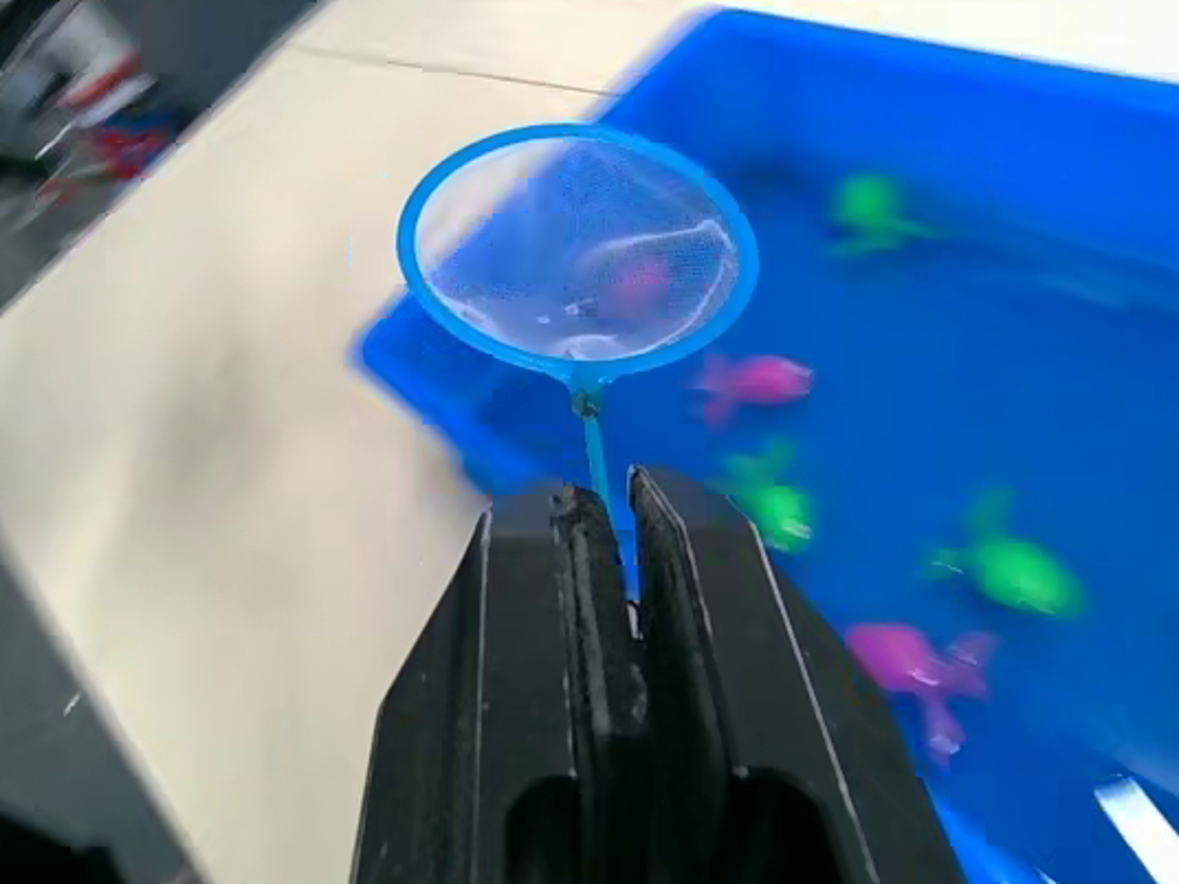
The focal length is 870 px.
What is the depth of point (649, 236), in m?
0.190
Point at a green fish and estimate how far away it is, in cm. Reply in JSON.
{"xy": [1010, 568], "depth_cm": 22.7}
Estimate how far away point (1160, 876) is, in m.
0.188
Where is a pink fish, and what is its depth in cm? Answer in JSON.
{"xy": [762, 381], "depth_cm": 28.8}
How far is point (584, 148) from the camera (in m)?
0.196
